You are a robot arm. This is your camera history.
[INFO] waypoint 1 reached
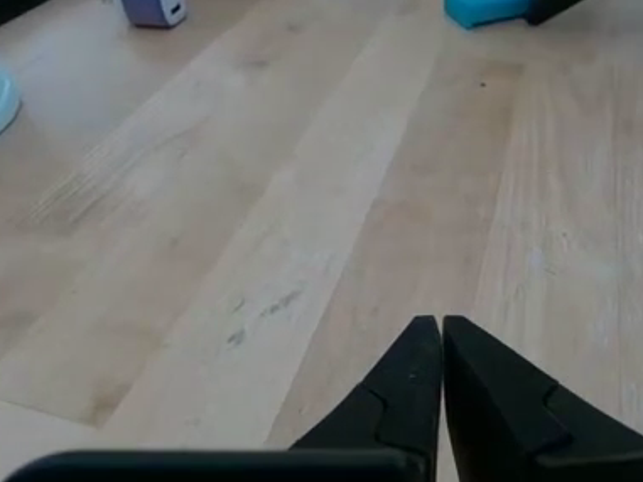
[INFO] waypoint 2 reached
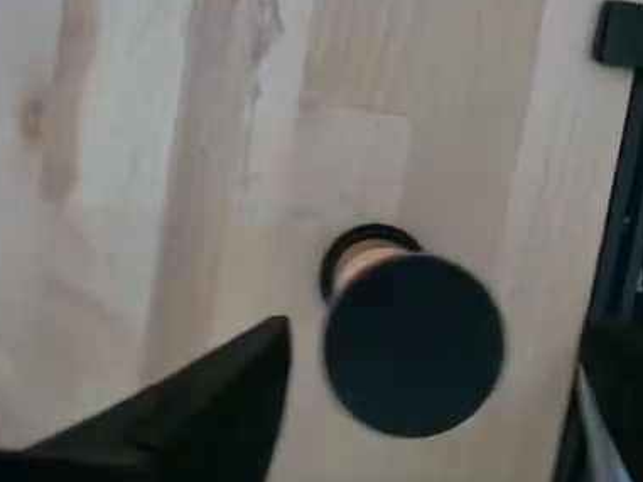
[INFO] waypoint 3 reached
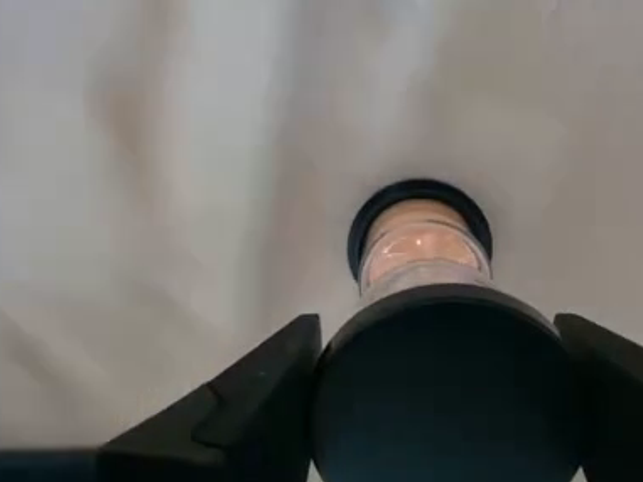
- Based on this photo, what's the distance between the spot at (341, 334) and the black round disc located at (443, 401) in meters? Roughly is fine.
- about 0.02 meters
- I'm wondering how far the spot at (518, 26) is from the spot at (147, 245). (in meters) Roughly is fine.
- about 0.14 meters
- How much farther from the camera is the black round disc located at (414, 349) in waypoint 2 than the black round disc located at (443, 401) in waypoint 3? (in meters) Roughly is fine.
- 0.05 meters
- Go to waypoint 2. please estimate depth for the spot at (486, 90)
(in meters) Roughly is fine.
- about 0.22 meters
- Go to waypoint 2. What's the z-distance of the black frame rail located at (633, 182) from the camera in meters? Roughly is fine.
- about 0.22 meters
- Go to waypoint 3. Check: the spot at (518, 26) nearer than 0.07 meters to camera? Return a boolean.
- false
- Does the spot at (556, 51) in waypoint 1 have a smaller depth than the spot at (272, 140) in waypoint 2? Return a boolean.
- false
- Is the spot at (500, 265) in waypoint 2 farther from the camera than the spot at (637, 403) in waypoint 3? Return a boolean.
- true
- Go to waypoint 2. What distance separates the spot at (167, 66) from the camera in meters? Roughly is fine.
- about 0.22 meters
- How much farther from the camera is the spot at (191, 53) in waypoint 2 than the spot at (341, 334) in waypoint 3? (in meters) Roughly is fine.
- 0.13 meters
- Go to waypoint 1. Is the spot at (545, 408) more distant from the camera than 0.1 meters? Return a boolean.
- false
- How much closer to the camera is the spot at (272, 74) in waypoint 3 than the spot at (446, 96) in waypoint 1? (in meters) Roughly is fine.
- 0.09 meters
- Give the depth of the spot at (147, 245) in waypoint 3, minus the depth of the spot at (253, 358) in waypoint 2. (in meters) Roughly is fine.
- 0.12 meters
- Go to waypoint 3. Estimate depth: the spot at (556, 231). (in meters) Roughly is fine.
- about 0.17 meters
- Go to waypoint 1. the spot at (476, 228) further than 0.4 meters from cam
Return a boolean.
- false
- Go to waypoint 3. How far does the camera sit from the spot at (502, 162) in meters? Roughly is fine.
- about 0.17 meters
